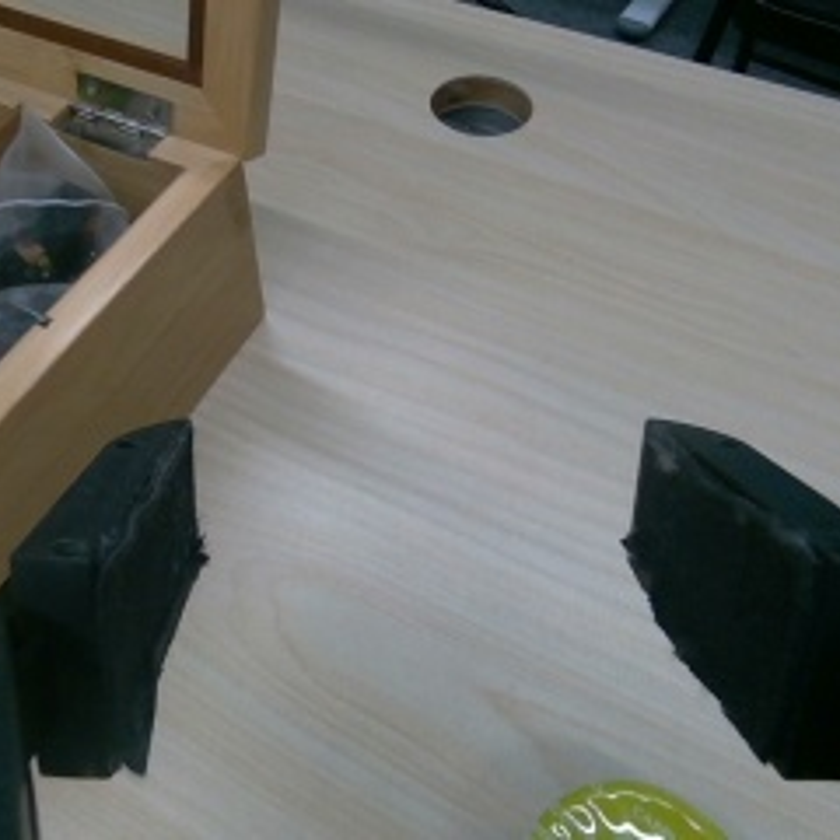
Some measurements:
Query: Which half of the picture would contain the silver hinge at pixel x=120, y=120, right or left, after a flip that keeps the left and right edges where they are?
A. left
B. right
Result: A
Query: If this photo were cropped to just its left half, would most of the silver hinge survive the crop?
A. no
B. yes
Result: B
